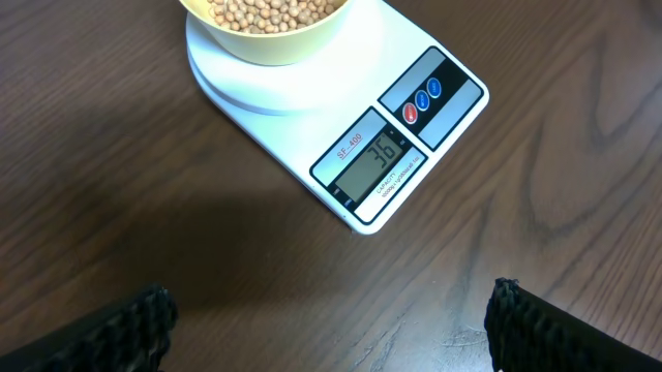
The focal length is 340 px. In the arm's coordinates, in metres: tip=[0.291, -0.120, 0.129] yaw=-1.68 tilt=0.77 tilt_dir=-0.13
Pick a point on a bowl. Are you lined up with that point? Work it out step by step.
Bowl: at (270, 50)
Going straight down, the gripper lands at: (327, 299)
Offset right in the image ≈ -0.038 m
Offset up in the image ≈ 0.149 m
Image right, in the arm's axes = (cos(yaw), sin(yaw)) = (cos(-1.68), sin(-1.68)) = (-0.109, -0.994)
Image up, in the arm's axes = (-sin(yaw), cos(yaw)) = (0.994, -0.109)
Move = offset right × image right + offset up × image up = -0.038 × (-0.109, -0.994) + 0.149 × (0.994, -0.109) = (0.152, 0.022) m
Goal = tip + move = (0.291, -0.120) + (0.152, 0.022) = (0.443, -0.098) m
Distance to move = √(0.152² + 0.022²) = 0.154 m
Lined up (within 0.02 m)? 0.154 ≥ 0.02, so no
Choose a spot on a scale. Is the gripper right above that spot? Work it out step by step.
Scale: at (357, 114)
Going straight down, the gripper lands at: (327, 299)
Offset right in the image ≈ 0.020 m
Offset up in the image ≈ 0.125 m
Image right, in the arm's axes = (cos(yaw), sin(yaw)) = (cos(-1.68), sin(-1.68)) = (-0.109, -0.994)
Image up, in the arm's axes = (-sin(yaw), cos(yaw)) = (0.994, -0.109)
Move = offset right × image right + offset up × image up = 0.020 × (-0.109, -0.994) + 0.125 × (0.994, -0.109) = (0.122, -0.034) m
Goal = tip + move = (0.291, -0.120) + (0.122, -0.034) = (0.413, -0.154) m
Distance to move = √(0.122² + (-0.034)²) = 0.127 m
Lined up (within 0.02 m)? 0.127 ≥ 0.02, so no
